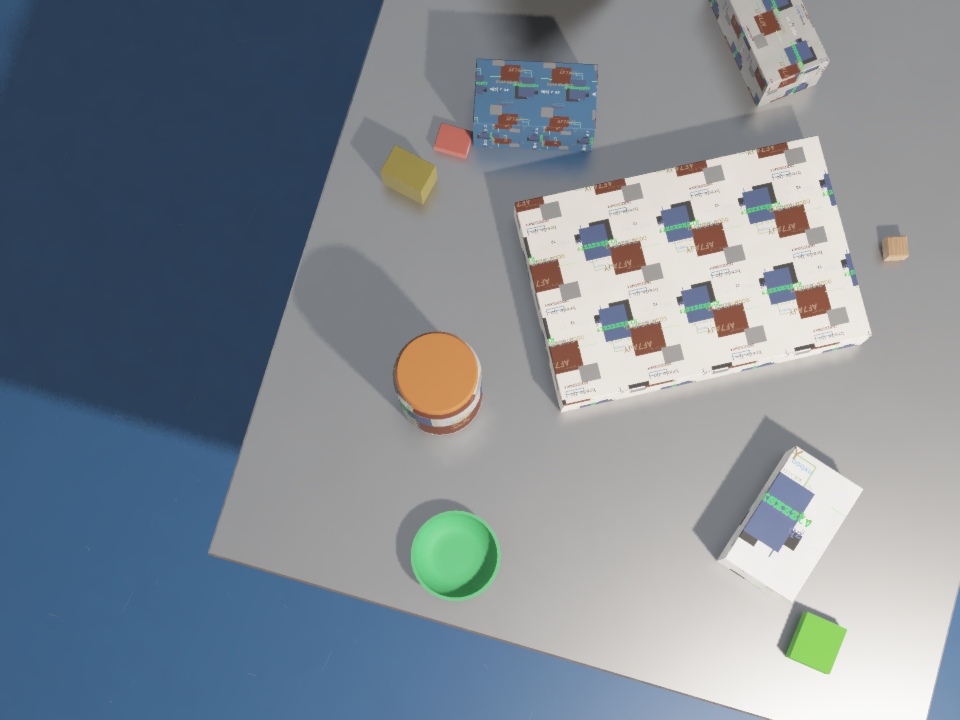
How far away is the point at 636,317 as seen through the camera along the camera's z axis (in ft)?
5.43

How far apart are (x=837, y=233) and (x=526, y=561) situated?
451 millimetres

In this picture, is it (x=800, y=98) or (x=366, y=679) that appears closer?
(x=800, y=98)

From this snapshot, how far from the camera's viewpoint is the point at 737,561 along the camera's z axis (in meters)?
1.61

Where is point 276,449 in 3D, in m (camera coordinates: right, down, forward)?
(-0.206, 0.090, 1.688)

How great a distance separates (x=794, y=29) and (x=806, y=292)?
26.7 centimetres

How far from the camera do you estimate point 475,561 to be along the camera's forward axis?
166.5 cm

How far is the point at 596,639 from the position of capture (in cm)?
165.6

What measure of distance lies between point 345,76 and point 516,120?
2.634 ft

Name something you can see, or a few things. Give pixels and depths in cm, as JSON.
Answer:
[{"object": "block", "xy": [453, 140], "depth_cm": 172.6}]

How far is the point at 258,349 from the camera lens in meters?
2.35

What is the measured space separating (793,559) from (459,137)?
545 millimetres

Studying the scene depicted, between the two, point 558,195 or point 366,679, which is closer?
point 558,195

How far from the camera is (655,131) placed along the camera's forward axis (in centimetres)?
174.1

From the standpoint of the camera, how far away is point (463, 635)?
228.0 cm

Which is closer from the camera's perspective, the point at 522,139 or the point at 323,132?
the point at 522,139

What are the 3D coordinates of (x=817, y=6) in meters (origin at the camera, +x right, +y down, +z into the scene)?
(0.356, -0.373, 1.762)

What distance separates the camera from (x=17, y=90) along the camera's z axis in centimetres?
241.0
